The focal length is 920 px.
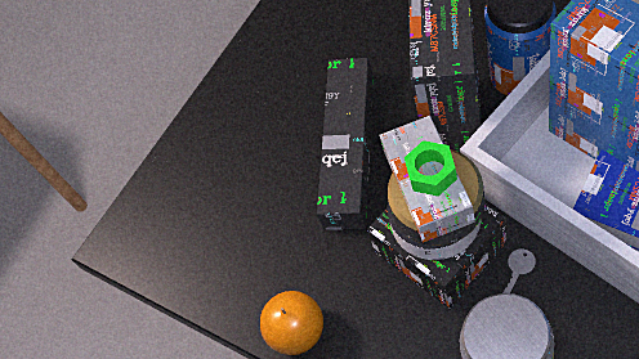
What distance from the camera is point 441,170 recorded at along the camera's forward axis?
75.2 centimetres

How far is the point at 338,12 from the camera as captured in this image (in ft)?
3.554

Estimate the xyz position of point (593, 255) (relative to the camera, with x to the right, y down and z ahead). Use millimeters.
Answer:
(253, 70, 838)

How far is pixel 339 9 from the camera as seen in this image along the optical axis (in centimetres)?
108.5

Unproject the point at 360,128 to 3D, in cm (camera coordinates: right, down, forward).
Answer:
(4.2, -5.4, 95.6)

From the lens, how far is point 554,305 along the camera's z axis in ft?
2.829

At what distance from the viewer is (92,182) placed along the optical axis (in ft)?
7.021

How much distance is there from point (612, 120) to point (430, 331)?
26.2 cm

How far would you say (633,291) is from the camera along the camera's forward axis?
0.834m

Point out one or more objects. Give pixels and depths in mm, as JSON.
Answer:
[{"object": "key", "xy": [519, 265], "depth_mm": 885}, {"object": "box", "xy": [445, 64], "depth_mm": 832}, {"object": "jar", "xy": [517, 28], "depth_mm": 871}, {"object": "nut", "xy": [425, 156], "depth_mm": 772}]

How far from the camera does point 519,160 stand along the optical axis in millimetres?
939

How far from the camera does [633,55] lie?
0.757 m
